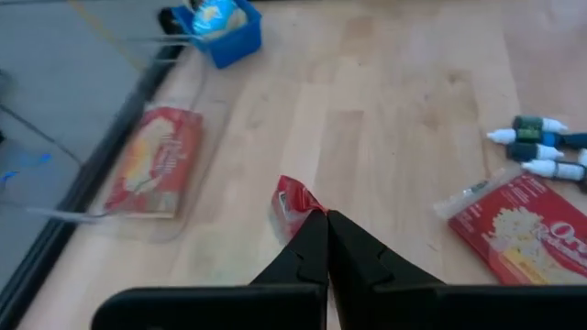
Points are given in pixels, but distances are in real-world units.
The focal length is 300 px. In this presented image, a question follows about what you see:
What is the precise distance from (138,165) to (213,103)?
0.142 metres

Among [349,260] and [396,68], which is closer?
[349,260]

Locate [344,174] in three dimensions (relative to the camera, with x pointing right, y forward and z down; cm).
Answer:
(5.7, 35.0, 0.8)

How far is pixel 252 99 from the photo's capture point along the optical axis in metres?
0.446

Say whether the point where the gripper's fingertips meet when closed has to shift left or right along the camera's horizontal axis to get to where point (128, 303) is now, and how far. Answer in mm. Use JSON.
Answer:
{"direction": "left", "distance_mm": 30}

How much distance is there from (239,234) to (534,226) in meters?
0.290

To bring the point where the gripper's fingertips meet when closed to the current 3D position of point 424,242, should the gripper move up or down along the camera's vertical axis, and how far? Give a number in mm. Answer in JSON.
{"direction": "down", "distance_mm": 55}

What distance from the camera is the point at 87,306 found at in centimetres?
32.2

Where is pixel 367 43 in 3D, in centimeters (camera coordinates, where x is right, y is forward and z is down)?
(11.2, 46.4, -19.5)

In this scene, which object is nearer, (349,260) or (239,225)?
(349,260)

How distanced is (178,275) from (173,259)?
20mm

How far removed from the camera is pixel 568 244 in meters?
0.256

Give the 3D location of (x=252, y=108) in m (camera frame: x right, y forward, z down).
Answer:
(-0.063, 0.436, -0.087)

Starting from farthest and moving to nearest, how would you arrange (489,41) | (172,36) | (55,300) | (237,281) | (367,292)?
(172,36) → (489,41) → (55,300) → (237,281) → (367,292)

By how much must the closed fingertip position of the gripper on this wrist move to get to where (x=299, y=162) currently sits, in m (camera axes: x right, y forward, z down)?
(-0.006, 0.261, -0.026)

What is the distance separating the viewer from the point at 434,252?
28.6 cm

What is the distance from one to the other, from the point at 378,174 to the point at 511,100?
19.3cm

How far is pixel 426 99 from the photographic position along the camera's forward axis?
1.265 feet

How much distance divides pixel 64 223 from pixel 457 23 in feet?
2.026

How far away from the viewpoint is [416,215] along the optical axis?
30.8 centimetres

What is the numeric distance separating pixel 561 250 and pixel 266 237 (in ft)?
0.893

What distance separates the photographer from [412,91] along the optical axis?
15.65 inches

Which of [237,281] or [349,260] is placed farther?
[237,281]

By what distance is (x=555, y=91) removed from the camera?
35.5 cm

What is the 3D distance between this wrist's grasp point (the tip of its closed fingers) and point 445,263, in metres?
0.226

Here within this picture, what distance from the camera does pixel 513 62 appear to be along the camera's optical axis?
390mm

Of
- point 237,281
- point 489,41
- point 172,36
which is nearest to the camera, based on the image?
point 237,281
